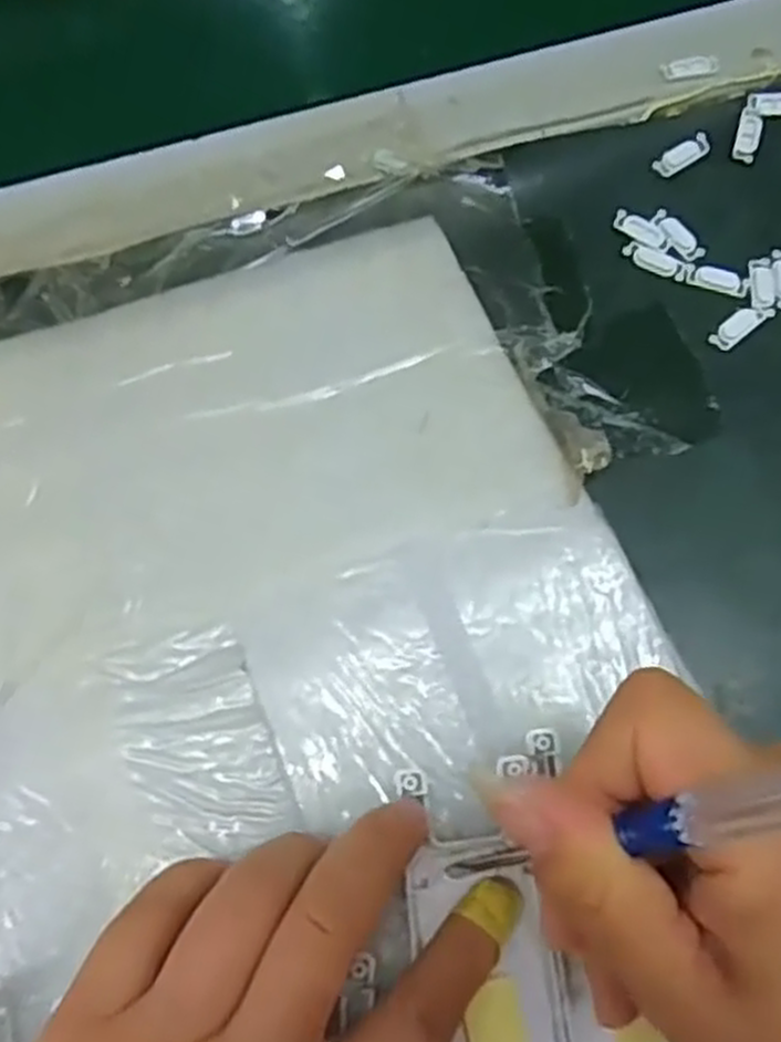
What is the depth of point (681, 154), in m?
0.33
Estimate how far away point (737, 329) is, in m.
0.31
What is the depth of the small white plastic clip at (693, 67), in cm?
33.9
